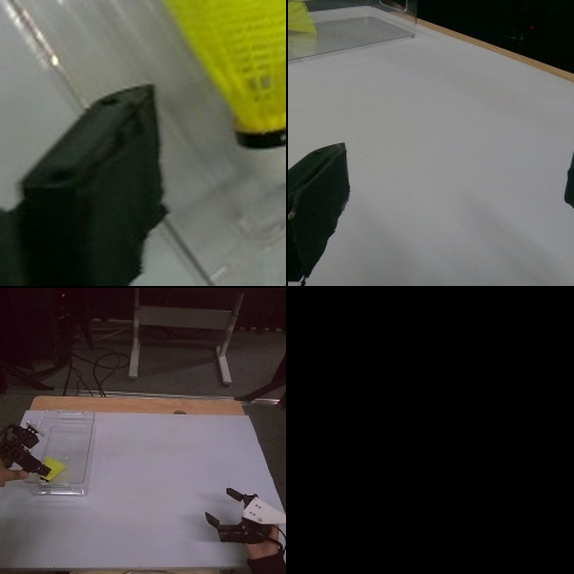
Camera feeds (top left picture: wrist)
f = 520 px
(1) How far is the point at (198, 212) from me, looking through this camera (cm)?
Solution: About 19.8cm.
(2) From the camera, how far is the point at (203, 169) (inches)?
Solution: The point at (203, 169) sits about 7.7in away.
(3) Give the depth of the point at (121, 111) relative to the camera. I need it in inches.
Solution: Its depth is about 3.9in.
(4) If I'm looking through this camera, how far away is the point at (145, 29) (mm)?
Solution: Depth: 194mm.
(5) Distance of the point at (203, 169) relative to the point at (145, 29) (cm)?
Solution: Somewhere around 5.6cm.
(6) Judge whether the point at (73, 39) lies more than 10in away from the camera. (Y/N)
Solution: N.
